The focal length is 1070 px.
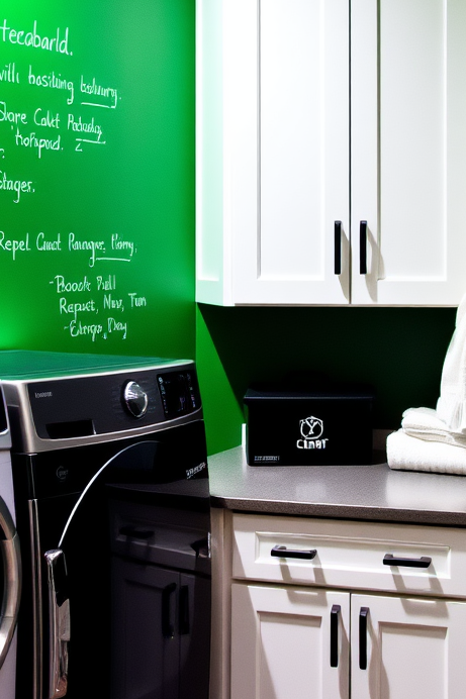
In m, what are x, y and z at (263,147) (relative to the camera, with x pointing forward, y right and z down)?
(2.93, 0.08, -0.56)

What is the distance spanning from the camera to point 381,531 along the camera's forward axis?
2.48 metres

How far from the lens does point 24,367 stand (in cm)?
227

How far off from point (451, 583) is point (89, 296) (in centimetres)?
119

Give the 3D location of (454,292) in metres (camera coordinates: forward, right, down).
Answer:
(2.87, 0.59, -0.15)

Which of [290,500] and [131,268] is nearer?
[290,500]

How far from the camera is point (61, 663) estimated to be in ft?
6.59

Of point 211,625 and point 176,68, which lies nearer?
point 211,625

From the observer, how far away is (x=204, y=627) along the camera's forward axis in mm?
2483

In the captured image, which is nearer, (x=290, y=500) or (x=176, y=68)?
(x=290, y=500)

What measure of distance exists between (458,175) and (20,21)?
3.96 ft

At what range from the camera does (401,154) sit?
2869 mm

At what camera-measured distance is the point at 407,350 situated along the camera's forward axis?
3205mm

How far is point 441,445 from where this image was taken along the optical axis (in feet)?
9.20

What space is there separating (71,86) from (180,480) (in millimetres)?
1116

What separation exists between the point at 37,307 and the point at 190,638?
0.91 metres

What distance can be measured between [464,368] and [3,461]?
4.05 ft

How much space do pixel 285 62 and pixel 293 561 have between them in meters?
1.34

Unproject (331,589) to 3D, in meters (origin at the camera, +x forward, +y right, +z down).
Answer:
(2.53, 0.23, 0.56)

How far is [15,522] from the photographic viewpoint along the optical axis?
1.96 meters

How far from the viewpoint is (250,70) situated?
2.93m
